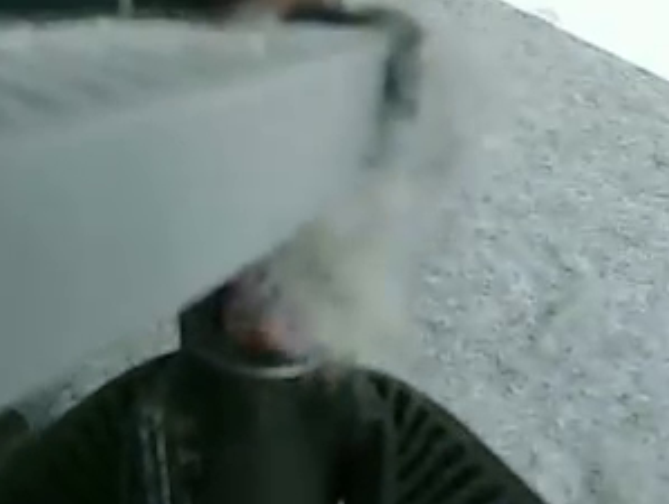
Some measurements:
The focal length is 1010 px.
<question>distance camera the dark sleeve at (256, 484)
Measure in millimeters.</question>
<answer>The distance between the lens and the dark sleeve at (256, 484) is 119 millimeters.</answer>
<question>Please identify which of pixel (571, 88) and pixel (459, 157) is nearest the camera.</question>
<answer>Checking pixel (571, 88) against pixel (459, 157), the one with less depth is pixel (459, 157).</answer>
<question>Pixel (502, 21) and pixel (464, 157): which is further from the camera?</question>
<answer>Depth comparison of pixel (502, 21) and pixel (464, 157): the farther is pixel (502, 21).</answer>
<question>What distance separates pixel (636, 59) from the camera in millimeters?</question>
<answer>The range from the camera to pixel (636, 59) is 467 millimeters.</answer>
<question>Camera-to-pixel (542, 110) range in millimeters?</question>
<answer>The z-distance from the camera to pixel (542, 110) is 420 millimeters.</answer>
